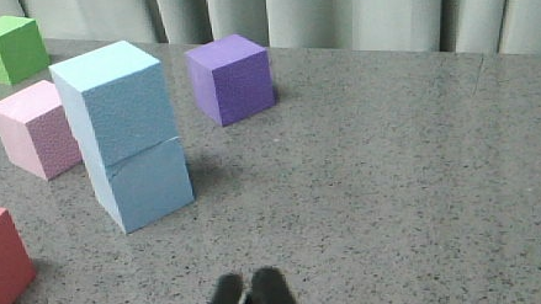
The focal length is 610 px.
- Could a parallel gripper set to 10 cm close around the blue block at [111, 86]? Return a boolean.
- true
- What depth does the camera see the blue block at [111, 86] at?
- About 0.401 m.
